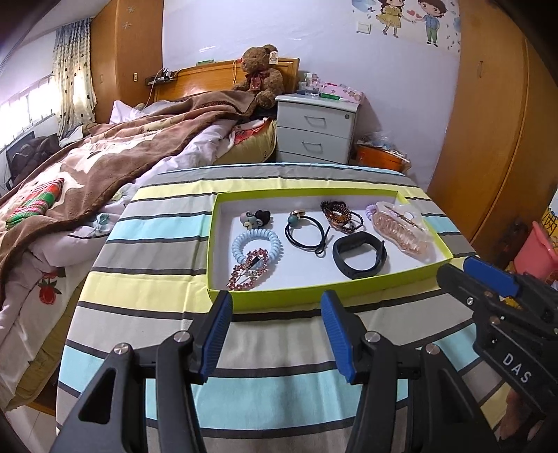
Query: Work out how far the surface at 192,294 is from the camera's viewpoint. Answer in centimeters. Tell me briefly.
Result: The surface at 192,294 lies at roughly 19.1 centimeters from the camera.
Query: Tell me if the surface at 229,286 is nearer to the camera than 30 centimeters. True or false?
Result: True.
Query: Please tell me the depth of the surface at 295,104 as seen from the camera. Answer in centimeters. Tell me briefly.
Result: The distance from the camera to the surface at 295,104 is 87.9 centimeters.
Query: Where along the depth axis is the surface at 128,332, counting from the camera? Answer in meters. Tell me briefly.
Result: The surface at 128,332 is at a depth of 0.153 meters.
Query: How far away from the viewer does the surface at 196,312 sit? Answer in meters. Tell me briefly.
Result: Measured from the camera, the surface at 196,312 is 0.177 meters away.
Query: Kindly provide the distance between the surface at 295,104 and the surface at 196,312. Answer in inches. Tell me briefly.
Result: The real-world distance between the surface at 295,104 and the surface at 196,312 is approximately 39.9 inches.
